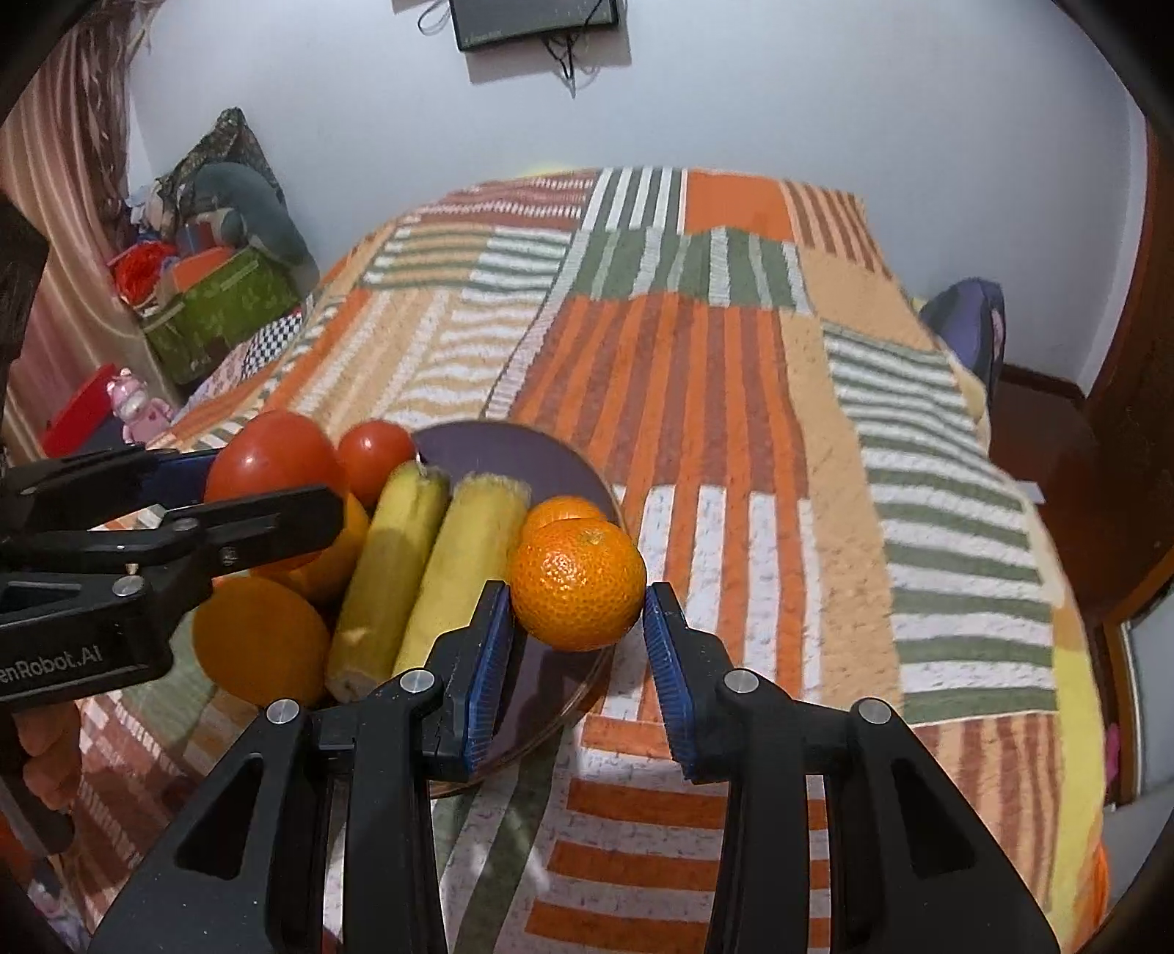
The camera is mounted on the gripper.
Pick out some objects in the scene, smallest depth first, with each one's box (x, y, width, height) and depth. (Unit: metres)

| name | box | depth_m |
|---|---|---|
| dark purple plate | [413, 420, 209, 357] | 0.143 |
| yellow corn cob | [326, 461, 123, 241] | 0.158 |
| yellow corn cob | [393, 474, 137, 200] | 0.166 |
| green storage box | [144, 248, 154, 139] | 1.187 |

